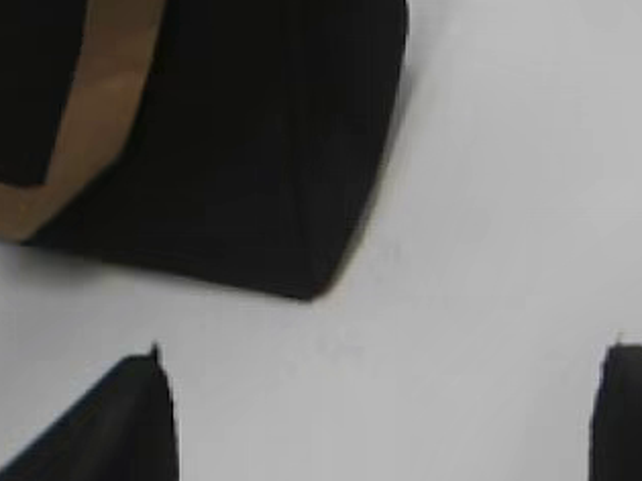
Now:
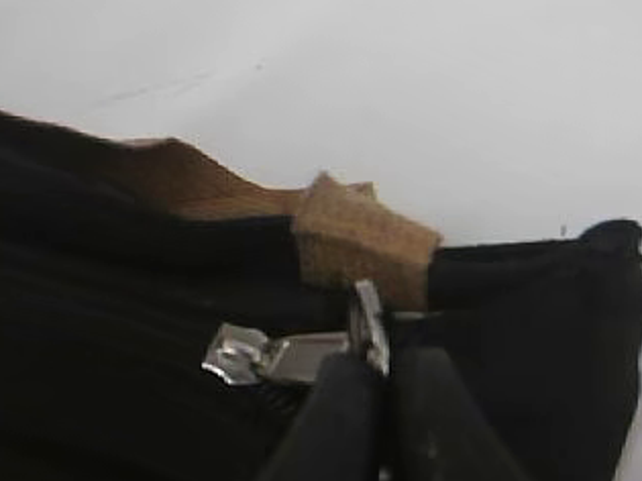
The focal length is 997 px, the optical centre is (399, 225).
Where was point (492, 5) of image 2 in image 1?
out of view
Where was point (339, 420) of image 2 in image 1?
on the gripper
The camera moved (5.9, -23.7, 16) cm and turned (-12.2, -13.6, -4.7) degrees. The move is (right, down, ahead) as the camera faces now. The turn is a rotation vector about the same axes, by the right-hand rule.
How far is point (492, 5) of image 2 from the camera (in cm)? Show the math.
In image 1: out of view, so can't triangulate
Depth by eye: about 37.0 cm
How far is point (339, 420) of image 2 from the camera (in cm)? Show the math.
In image 1: it moves with the camera, so can't triangulate
Depth by eye: about 9.8 cm
